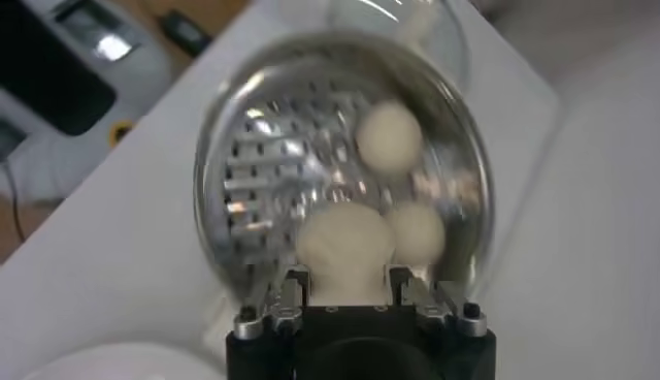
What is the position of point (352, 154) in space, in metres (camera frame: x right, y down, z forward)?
(0.020, -0.044, 0.382)

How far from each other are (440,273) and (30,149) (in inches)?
39.76

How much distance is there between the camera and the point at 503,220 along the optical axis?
618 mm

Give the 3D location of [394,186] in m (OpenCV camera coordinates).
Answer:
(0.069, -0.009, 0.391)

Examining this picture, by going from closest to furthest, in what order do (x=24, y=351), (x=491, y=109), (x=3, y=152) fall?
1. (x=24, y=351)
2. (x=491, y=109)
3. (x=3, y=152)

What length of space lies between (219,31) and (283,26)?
825 millimetres

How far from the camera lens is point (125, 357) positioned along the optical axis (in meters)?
0.393

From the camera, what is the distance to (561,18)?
0.948 m

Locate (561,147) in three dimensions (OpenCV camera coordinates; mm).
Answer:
(455, -93, 678)

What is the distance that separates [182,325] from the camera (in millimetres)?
429

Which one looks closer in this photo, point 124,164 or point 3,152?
point 124,164

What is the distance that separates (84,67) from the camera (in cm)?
83.4

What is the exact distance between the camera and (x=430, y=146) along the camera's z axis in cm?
40.8

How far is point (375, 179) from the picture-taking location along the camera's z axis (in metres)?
0.386

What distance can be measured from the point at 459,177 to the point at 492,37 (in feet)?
1.504

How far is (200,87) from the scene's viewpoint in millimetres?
486

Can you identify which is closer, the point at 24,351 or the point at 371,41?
the point at 371,41

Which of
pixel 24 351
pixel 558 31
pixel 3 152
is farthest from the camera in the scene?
pixel 558 31

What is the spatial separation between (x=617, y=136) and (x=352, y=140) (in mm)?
552

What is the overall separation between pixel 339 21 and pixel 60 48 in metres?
0.674

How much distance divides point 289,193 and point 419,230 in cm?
13.7

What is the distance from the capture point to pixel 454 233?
0.368 meters

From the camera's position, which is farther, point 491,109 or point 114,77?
point 114,77
